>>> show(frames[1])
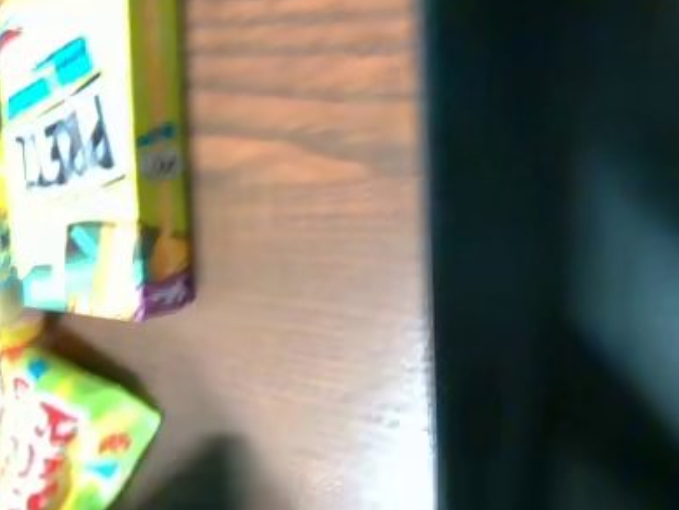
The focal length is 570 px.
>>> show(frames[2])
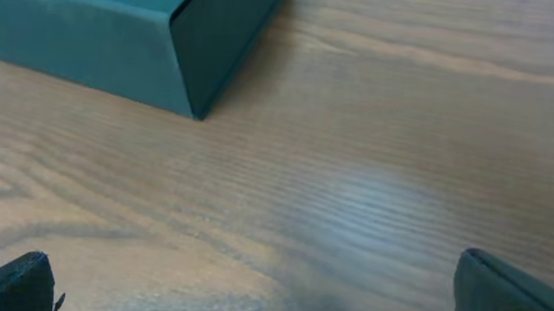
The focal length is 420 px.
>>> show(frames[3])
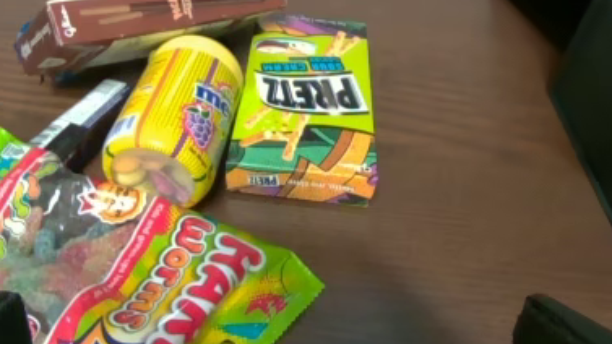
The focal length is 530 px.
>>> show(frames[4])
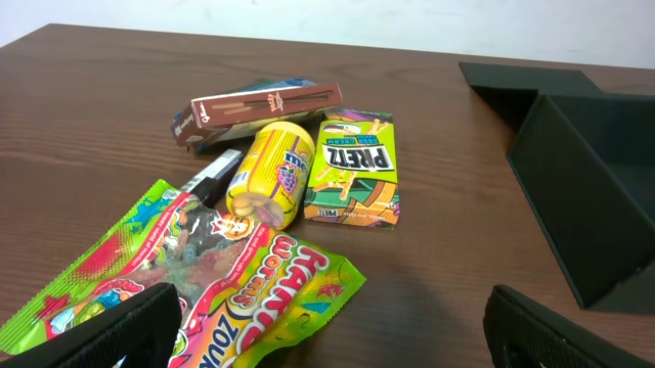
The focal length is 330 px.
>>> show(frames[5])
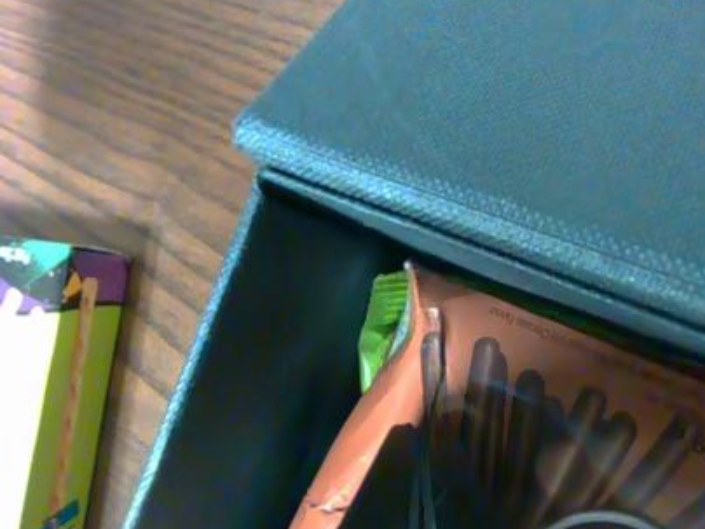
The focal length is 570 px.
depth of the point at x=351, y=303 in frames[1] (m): 0.19
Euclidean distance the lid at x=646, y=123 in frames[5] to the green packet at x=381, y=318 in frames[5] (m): 0.07
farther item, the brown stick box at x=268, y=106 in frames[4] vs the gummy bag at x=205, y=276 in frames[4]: brown stick box
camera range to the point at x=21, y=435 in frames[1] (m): 0.26
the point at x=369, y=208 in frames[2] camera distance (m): 0.24
